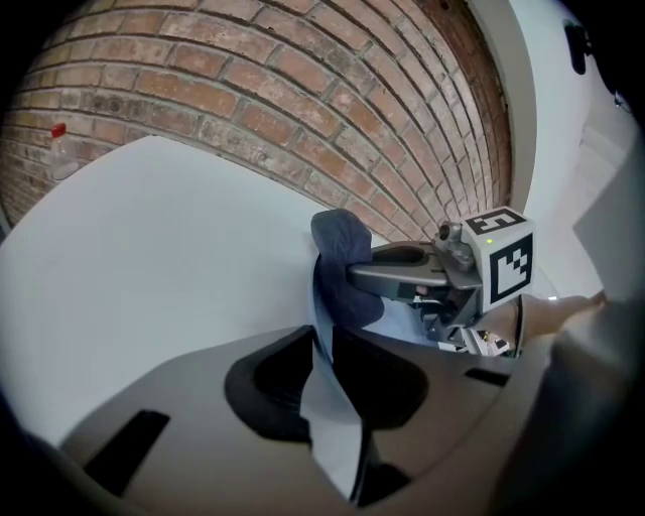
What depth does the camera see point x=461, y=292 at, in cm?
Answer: It's 10.4 cm away.
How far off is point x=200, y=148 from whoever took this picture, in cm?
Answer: Roughly 21.1 cm from the viewpoint.
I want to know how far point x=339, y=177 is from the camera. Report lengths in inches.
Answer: Roughly 13.3 in.
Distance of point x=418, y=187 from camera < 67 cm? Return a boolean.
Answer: true
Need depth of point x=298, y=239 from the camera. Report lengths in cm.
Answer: Somewhere near 24.3 cm.
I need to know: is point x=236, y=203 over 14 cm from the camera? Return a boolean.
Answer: true
